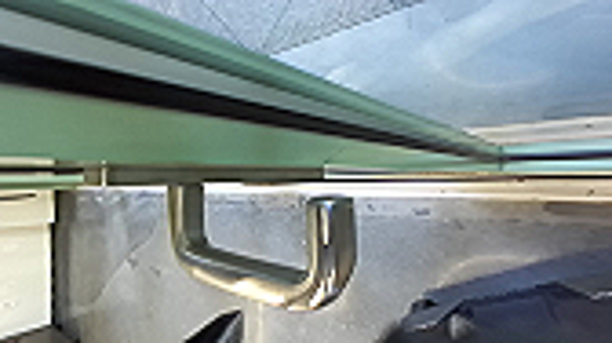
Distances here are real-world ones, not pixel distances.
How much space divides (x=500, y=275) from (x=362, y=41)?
0.962 m

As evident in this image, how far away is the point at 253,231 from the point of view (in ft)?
5.438

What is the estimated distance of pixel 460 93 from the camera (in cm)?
110.2

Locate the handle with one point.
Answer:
[256, 282]

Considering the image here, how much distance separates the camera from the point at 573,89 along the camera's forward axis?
0.924 metres

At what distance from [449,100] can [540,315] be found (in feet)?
2.235

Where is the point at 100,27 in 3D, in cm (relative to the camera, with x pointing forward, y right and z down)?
(10.1, -6.3, -4.4)

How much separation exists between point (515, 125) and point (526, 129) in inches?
1.22

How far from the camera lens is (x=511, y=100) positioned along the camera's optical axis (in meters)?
1.014

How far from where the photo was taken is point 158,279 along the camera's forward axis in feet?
7.225

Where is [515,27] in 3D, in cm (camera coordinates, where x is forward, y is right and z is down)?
(100.6, 64.3, -44.0)

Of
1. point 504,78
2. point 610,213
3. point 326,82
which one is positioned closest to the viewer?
point 326,82

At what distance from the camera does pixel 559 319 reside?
0.733 m

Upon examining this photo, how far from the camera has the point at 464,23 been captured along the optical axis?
1.091 m

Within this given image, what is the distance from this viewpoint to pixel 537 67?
97.6cm

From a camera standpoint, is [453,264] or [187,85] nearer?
[187,85]

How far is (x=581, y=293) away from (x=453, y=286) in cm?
39.7

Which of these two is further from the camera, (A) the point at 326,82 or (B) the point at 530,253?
(B) the point at 530,253
